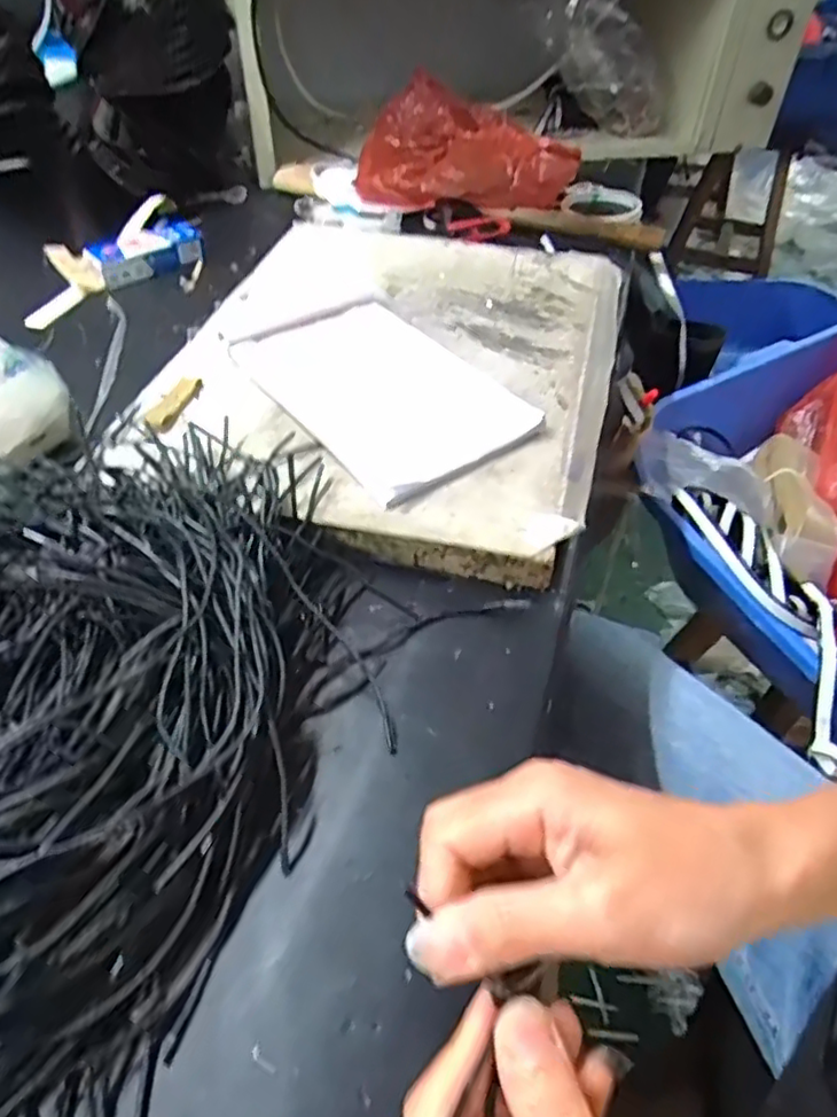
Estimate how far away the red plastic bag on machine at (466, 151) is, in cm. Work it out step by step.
Edge pixels: (360, 152), (580, 152)
Actual size ≈ 25.1 cm
Size in pixels = 580 − 360 = 220 px
Focal length ≈ 710 px
Depth = focal length × actual size / size in pixels = 710 × 25.1 / 220 = 81.0 cm
